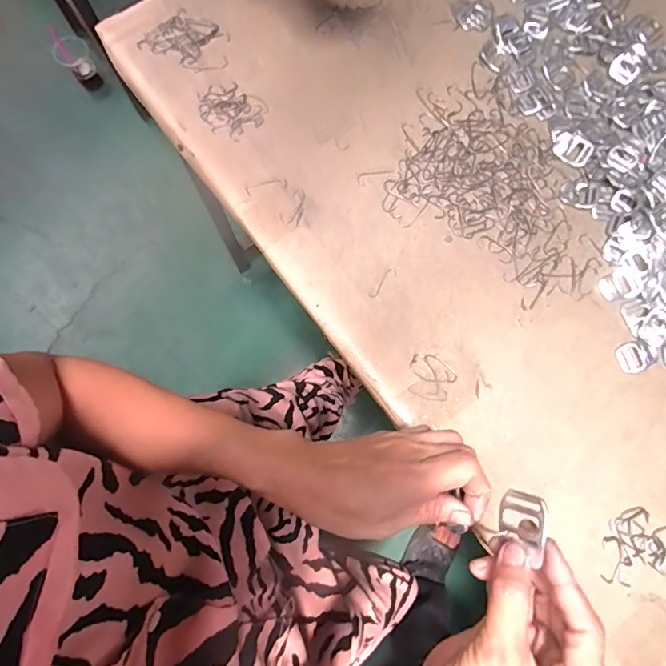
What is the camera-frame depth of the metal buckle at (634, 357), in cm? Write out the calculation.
Opposite edges: (625, 342), (640, 372)
True span across the line of sight ≈ 3.3 cm
Span in the image = √((640 − 625)² + (372 − 342)²) = 34 px
Focal length ≈ 460 px
Distance from the camera = focal length × true span / span in the image = 460 × 3.3 / 34 = 44.6 cm
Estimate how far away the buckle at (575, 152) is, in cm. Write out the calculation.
Opposite edges: (552, 149), (594, 149)
True span across the line of sight ≈ 4.6 cm
Span in the image = 594 − 552 = 42 px
Distance from the camera = focal length × true span / span in the image = 460 × 4.6 / 42 = 50.4 cm
